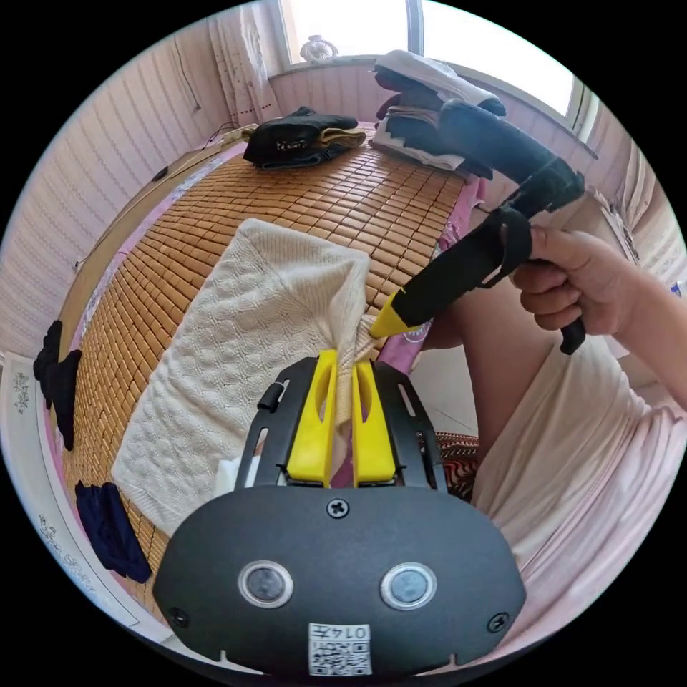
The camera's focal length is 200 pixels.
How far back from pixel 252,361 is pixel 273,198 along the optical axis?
It's 0.139 m farther away.
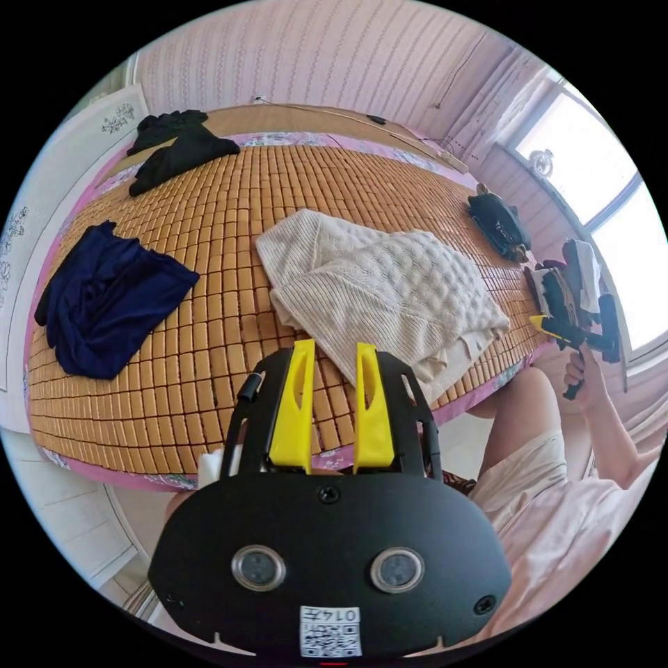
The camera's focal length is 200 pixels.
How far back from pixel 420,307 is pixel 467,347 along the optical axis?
It's 0.053 m farther away.
